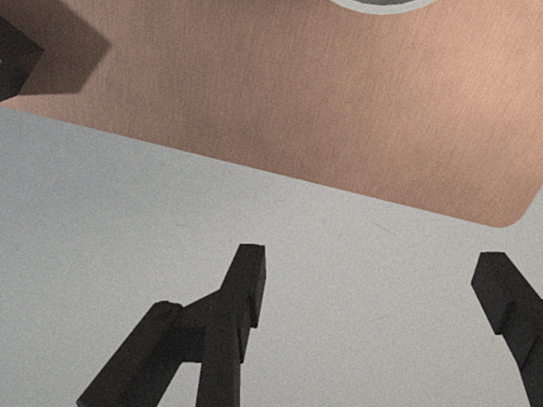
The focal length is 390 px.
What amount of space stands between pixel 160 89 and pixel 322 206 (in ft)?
0.410

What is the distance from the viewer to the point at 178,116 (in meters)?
0.246

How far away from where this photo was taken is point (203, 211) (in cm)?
28.0

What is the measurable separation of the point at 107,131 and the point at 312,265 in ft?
0.539

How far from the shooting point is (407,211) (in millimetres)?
266

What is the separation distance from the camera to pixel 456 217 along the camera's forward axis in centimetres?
26.3

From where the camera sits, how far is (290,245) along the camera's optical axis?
0.288 m

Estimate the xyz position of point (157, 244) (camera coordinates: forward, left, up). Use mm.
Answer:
(296, 82, -30)

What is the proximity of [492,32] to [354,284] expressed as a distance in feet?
0.636

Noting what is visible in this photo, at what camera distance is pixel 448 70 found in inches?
8.55

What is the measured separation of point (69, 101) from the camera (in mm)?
248

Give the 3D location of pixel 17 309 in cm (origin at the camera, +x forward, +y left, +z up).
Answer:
(33.9, 20.1, -8.5)

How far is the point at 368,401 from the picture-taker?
1.216ft

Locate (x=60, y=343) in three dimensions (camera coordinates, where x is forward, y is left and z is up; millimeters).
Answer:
(355, 177, -119)

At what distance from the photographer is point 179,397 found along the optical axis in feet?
1.256

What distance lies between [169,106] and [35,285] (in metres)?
0.188
